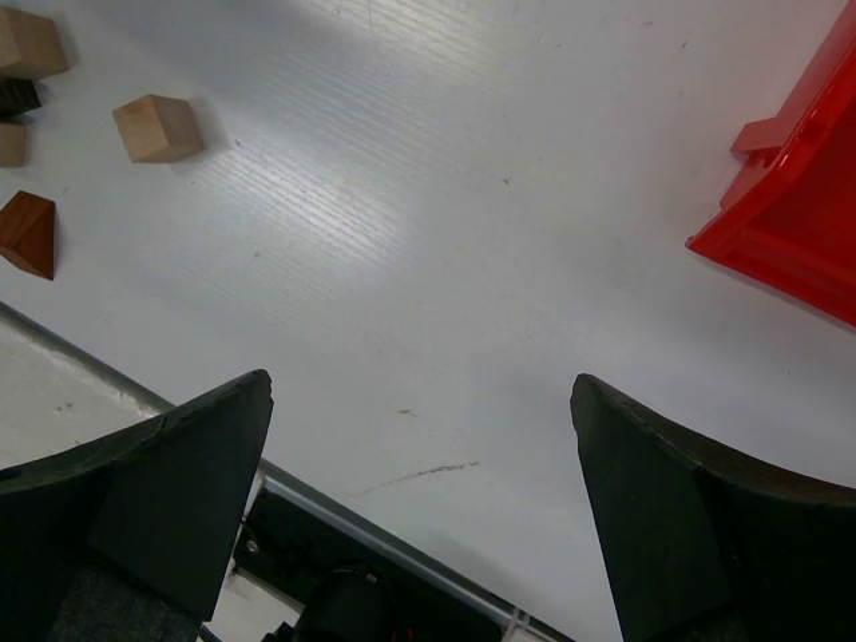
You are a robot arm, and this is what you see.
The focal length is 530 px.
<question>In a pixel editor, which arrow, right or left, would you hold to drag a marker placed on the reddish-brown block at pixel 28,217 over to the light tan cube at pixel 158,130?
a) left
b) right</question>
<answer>b)</answer>
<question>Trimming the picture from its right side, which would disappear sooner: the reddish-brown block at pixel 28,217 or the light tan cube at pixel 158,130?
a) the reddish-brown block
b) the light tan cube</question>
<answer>b)</answer>
